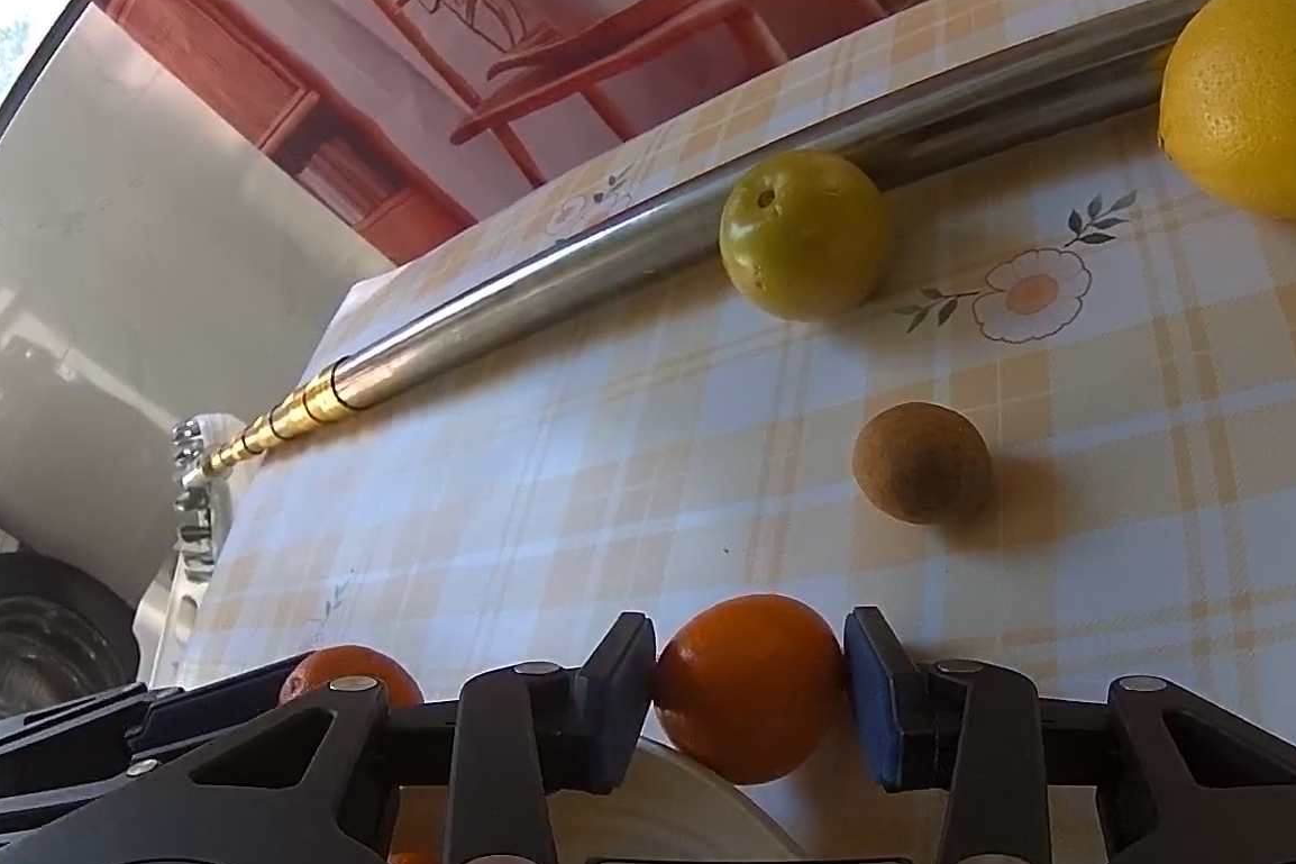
> Relative to the lemon at (x=1289, y=81), does the green fruit at (x=802, y=228) belong to the foreground or the background of the shot?
The background.
> If a horizontal line sweeps up the photo from its bottom edge, which would it touch first, the long metal pole at (x=1070, y=76) or the small brown kiwi at (x=921, y=462)?
The small brown kiwi.
> If someone blew on the lemon at (x=1289, y=81) from the side facing the middle of the photo, which way would it drift in the image, right or left?
Right.
> Would the long metal pole at (x=1070, y=76) lead if the long metal pole at (x=1070, y=76) and the lemon at (x=1289, y=81) got reeled in toward the camera together?
No.
> Told to pick the object farther left in the photo, which should the robot choose: the lemon at (x=1289, y=81) or the green fruit at (x=802, y=228)?
The green fruit.
> Sliding the long metal pole at (x=1070, y=76) straight sideways out of the frame, which way is the longer trip, left or right?
Left.
